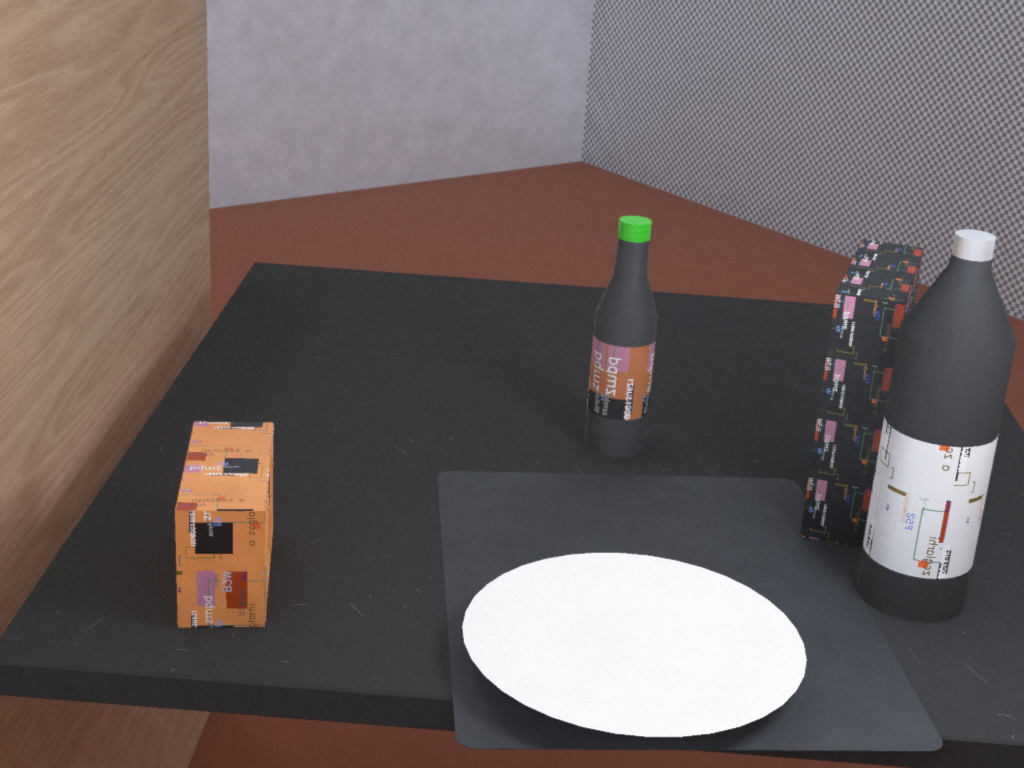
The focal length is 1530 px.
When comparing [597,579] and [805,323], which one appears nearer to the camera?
[597,579]

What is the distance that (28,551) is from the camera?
4.472 ft

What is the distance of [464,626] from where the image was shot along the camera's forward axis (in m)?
1.137

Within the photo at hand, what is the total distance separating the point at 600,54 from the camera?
17.240 ft

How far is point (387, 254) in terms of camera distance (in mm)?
4287

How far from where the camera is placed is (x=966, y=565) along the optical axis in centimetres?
122.4

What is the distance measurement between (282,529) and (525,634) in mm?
262

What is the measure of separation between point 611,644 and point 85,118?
2.318 feet

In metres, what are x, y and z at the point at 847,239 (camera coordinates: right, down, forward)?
(0.994, -0.428, 4.528)

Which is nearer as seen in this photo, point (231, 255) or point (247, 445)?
point (247, 445)

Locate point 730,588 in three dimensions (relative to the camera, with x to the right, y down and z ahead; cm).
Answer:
(17.4, 16.3, 122.0)

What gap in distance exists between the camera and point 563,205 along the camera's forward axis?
4.877m

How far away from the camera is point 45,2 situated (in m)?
1.301

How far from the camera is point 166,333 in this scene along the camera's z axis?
5.896 ft

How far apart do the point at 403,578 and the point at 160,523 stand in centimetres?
22.4

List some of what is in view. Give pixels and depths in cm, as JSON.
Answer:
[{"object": "bottle", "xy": [938, 440], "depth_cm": 117.2}, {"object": "box", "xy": [225, 526], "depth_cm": 112.6}]

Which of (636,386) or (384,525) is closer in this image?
(384,525)

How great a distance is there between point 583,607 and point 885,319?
34.6cm
